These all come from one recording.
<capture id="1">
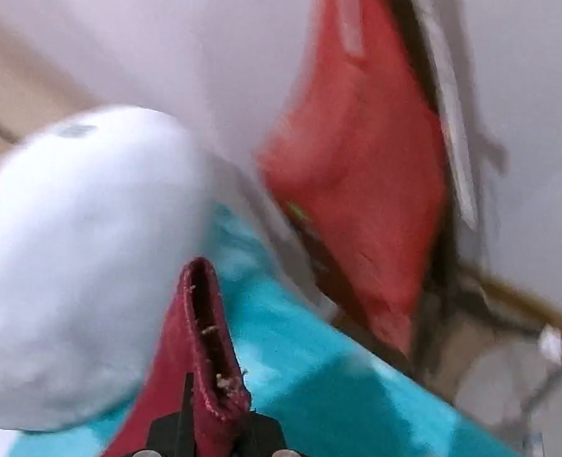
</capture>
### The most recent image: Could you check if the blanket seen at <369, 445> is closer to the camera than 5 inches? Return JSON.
{"value": false}

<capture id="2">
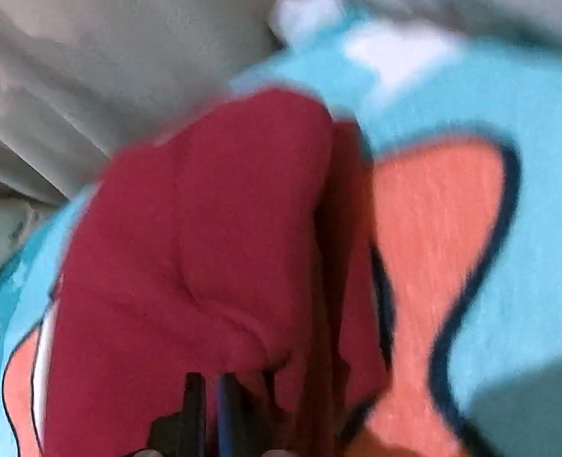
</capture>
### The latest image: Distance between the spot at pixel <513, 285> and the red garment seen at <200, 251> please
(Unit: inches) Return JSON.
{"value_in": 5.0}

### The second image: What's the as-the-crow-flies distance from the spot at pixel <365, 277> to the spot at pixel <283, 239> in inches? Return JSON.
{"value_in": 2.1}

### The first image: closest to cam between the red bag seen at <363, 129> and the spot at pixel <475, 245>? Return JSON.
{"value": "red bag seen at <363, 129>"}

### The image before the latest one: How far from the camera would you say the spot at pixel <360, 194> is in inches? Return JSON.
{"value_in": 17.8}

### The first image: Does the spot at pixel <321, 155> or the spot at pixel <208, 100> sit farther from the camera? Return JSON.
{"value": "spot at pixel <208, 100>"}

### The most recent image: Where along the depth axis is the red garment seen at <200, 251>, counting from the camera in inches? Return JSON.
{"value_in": 5.2}

